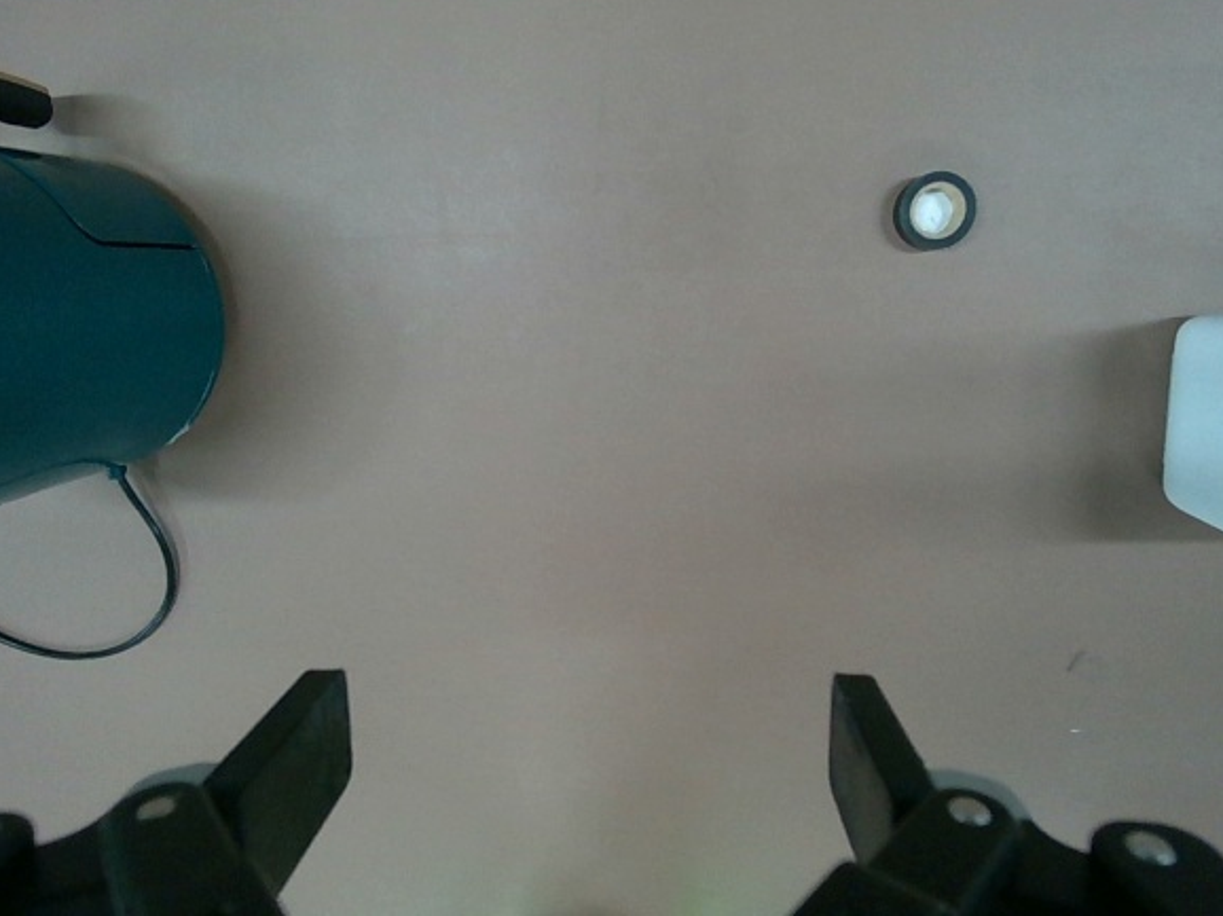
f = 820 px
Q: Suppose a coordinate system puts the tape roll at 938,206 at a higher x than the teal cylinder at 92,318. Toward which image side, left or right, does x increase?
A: Right.
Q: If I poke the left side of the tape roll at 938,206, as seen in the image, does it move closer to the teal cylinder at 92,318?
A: No.
